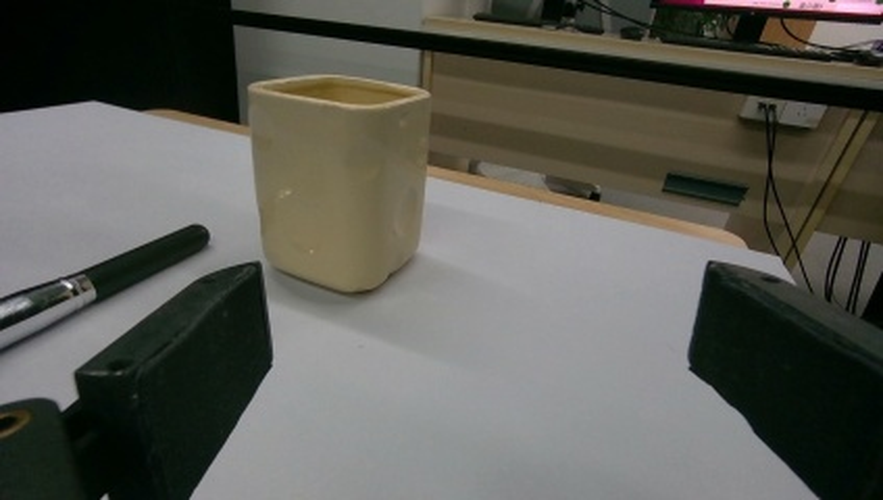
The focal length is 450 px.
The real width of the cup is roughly 10 cm.
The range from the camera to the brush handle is 24 cm.
